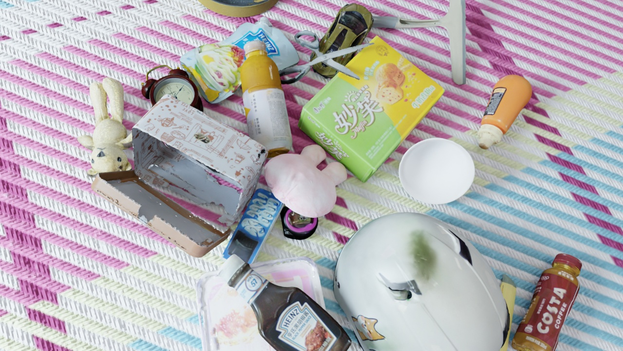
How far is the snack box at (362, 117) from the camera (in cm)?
76.7
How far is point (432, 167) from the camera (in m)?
0.712
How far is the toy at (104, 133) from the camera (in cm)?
68.9
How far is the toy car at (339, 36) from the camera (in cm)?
81.0
